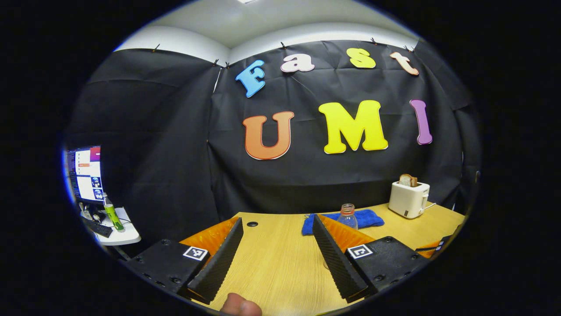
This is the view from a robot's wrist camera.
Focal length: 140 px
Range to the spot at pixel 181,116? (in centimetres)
65.3 cm
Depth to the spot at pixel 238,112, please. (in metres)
0.821 m
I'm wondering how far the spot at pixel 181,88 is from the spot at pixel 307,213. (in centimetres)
116.4 cm
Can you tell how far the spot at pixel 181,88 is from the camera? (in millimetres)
635 mm
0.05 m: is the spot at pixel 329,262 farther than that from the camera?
yes
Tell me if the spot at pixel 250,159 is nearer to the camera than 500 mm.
no
